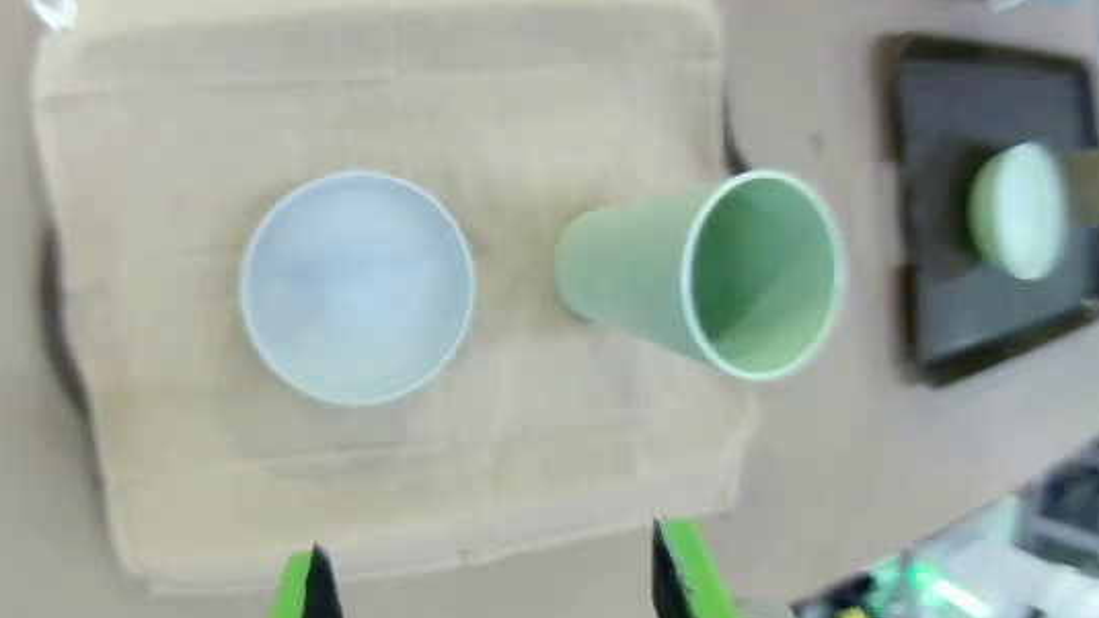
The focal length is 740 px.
Q1. To lose sight of the tall pale green cup as quickly as possible by panning, which way should the camera go, left or right?
A1. Left.

Q2. Sweeping sideways from the photo's centre, which direction gets you to the tall pale green cup before you hit the edge, right or left?
A2. Right.

